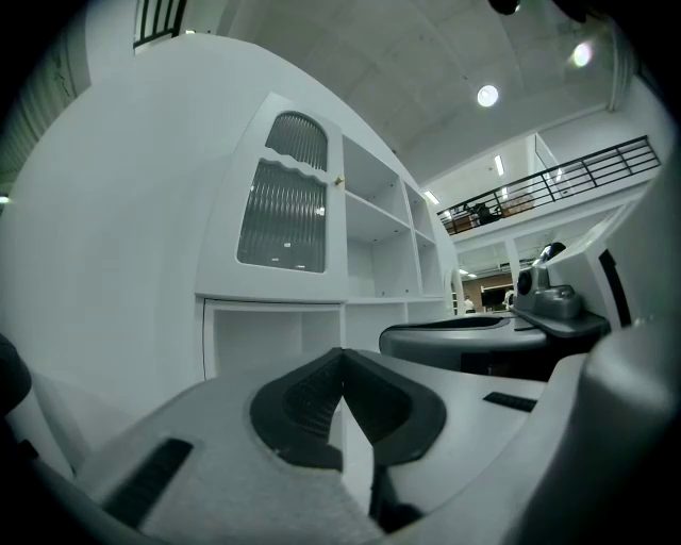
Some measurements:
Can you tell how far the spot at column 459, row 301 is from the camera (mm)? From where the picture was taken, the spot at column 459, row 301 is about 1710 mm away.
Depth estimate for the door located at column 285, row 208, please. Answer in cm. The door located at column 285, row 208 is at a depth of 32.2 cm.
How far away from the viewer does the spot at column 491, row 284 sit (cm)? The distance from the camera to the spot at column 491, row 284 is 476.2 cm.
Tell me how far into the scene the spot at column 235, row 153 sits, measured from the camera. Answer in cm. Along the camera's viewing axis, the spot at column 235, row 153 is 25.6 cm out.
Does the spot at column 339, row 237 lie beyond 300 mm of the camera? Yes
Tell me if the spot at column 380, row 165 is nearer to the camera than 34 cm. No
